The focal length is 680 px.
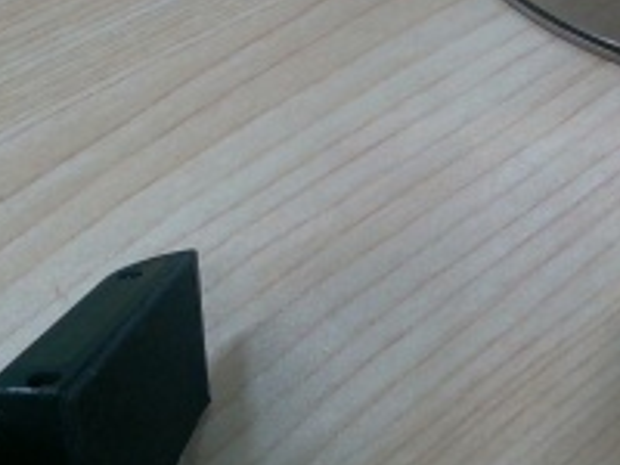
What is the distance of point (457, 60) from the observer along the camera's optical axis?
134 mm

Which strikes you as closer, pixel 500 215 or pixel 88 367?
pixel 88 367

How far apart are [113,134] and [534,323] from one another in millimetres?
84

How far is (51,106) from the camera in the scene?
137mm

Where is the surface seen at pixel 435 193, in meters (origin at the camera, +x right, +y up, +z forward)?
(0.022, 0.007, 0.118)

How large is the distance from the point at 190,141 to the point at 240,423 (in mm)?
55

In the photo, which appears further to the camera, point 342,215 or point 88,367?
point 342,215

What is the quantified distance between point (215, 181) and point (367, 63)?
39 millimetres

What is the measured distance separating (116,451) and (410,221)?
65 mm

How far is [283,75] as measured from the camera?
136 millimetres

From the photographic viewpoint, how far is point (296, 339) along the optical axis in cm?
10.6

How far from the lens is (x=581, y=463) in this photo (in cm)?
9.1

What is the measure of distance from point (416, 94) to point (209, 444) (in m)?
0.075

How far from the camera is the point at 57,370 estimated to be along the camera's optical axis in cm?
6.3

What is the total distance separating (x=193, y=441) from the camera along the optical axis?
100mm

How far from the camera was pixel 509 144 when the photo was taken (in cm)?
12.2

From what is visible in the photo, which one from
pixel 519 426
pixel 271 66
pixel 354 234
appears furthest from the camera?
pixel 271 66

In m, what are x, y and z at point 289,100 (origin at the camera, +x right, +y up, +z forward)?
(-0.003, 0.025, 0.132)

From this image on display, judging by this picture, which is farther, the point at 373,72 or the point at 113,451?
the point at 373,72

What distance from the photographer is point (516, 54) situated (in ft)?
0.439

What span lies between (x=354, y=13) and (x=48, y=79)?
0.205 ft

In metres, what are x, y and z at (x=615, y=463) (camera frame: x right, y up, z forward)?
(0.044, -0.033, 0.091)

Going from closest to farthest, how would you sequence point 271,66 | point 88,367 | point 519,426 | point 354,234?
point 88,367, point 519,426, point 354,234, point 271,66
